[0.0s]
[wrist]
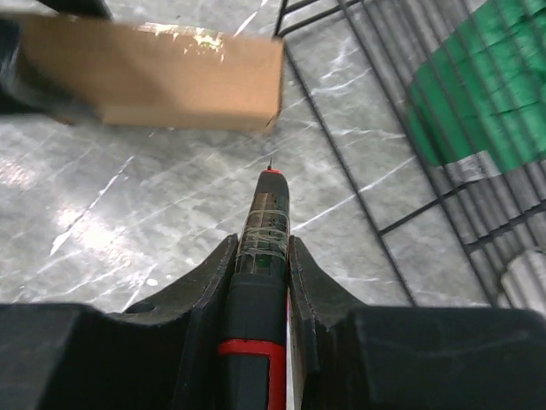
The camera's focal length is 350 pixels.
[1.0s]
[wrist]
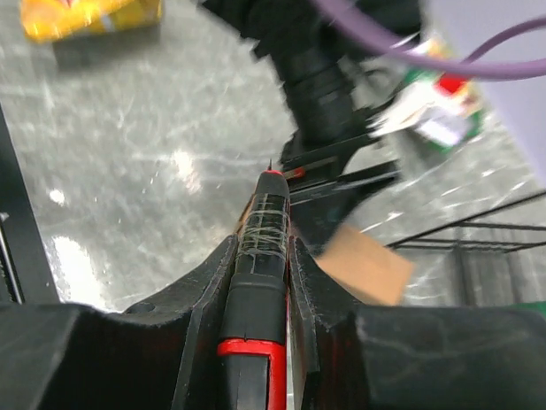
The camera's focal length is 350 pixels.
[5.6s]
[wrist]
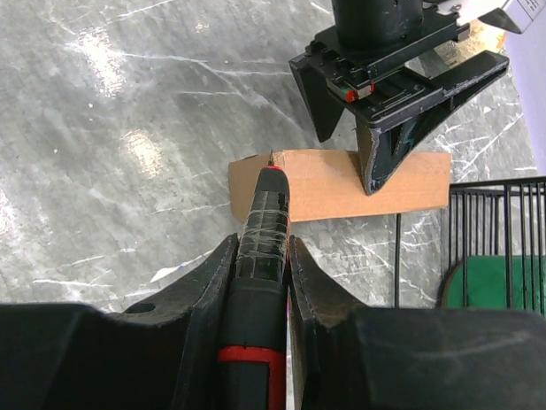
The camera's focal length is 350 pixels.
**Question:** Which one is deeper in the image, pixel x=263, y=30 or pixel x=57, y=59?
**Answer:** Pixel x=263, y=30, it's more distant.

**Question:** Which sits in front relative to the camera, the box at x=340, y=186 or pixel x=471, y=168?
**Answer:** Pretty sure it's the box at x=340, y=186.

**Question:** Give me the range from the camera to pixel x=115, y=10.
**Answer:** Around 28.4 cm.

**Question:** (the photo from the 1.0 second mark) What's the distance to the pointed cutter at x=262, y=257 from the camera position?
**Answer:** Maybe 12.1 cm.

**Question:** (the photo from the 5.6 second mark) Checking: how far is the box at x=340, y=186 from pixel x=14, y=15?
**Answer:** Somewhere around 27.3 cm.

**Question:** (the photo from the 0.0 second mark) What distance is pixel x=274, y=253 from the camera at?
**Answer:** Estimated at 12.4 cm.

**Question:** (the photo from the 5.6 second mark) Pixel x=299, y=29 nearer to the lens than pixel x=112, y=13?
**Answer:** No

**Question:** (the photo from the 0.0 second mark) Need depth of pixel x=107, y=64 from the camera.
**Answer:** 22.1 cm or so.

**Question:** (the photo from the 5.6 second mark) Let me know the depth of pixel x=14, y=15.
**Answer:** The camera is 25.4 cm from pixel x=14, y=15.

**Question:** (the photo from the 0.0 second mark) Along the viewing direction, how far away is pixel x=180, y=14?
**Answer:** Looks like 32.3 cm.

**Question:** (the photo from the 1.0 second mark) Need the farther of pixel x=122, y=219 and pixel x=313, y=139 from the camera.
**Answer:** That's pixel x=122, y=219.

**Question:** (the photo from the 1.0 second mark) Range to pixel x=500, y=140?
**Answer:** Around 57.8 cm.

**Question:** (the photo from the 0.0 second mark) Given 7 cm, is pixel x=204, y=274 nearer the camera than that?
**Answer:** No

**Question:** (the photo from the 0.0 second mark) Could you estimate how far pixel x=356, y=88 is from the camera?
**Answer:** Around 34.3 cm.

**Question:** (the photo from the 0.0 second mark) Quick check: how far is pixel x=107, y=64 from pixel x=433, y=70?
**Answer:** Roughly 25.5 cm.

